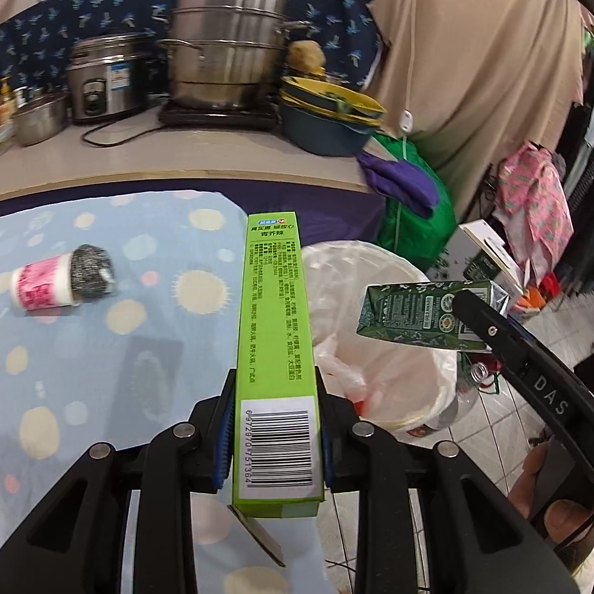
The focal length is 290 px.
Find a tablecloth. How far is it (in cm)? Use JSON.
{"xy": [39, 371], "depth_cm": 21.8}
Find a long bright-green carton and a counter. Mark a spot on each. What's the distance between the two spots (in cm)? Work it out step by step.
Long bright-green carton: at (276, 335), depth ≈ 10.6 cm
Counter: at (188, 157), depth ≈ 45.9 cm
Difference in the image plane ≈ 31.5 cm
Depth difference = 45.9 − 10.6 = 35.3 cm
Total distance = √(difference in the image plane² + depth difference²) = √(31.5² + 35.3²) = 47.3 cm
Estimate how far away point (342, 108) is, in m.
0.433
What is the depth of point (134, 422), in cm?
21.9
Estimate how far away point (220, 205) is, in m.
0.434
